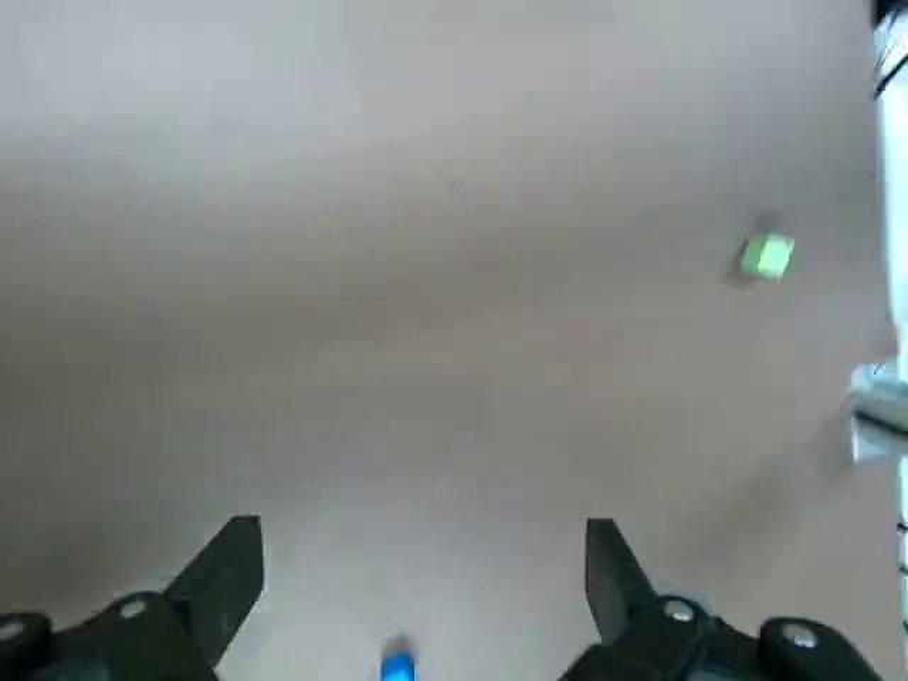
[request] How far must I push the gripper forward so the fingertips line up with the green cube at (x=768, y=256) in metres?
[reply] roughly 0.236 meters
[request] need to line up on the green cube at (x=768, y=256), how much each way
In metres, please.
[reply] 0.218 meters right; 0.085 meters up
